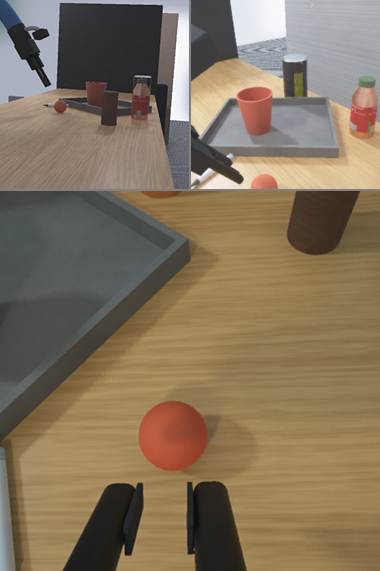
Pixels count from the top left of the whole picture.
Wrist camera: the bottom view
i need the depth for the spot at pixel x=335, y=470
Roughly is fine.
218 mm.
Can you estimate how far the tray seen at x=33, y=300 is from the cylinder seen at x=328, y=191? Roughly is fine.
224 mm.
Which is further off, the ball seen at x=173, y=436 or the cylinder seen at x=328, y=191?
The cylinder.
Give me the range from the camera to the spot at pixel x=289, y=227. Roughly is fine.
283 mm.
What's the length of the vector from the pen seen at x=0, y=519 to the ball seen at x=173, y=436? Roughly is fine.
112 mm.
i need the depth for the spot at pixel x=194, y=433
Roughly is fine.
196 mm.
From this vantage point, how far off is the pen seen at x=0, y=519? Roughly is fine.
209 mm.
